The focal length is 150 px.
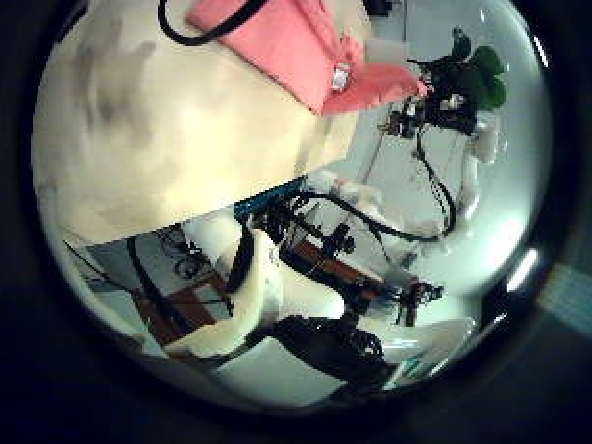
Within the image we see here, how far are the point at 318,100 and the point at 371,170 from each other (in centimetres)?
110.0

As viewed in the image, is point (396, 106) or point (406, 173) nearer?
point (396, 106)

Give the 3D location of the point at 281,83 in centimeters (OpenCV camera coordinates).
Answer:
(-2.8, -23.3, 17.2)

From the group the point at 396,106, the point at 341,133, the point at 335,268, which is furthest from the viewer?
the point at 335,268

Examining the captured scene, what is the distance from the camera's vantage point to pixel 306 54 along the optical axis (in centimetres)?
14.8

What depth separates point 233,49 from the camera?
0.079 meters

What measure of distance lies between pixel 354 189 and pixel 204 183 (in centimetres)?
49.1

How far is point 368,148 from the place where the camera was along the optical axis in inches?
42.71

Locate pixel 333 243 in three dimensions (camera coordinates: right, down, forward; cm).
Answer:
(9.6, 5.9, 40.1)

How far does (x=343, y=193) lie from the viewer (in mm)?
542

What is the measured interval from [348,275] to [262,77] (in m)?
1.904

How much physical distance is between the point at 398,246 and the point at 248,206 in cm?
150.3

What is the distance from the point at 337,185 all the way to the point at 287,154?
0.915ft

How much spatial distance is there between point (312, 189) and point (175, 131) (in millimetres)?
551

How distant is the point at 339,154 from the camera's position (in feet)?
2.280

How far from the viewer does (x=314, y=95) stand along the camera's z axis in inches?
9.80

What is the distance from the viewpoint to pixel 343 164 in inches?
50.48

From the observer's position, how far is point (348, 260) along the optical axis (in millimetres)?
1861

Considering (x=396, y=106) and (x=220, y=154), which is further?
(x=396, y=106)

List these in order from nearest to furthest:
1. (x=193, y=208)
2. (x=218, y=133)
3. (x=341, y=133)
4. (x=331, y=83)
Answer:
1. (x=218, y=133)
2. (x=193, y=208)
3. (x=331, y=83)
4. (x=341, y=133)

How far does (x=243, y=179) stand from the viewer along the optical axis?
0.909 feet

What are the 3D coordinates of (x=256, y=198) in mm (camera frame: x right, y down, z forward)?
(-116, -63, 430)

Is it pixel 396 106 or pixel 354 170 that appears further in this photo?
pixel 354 170
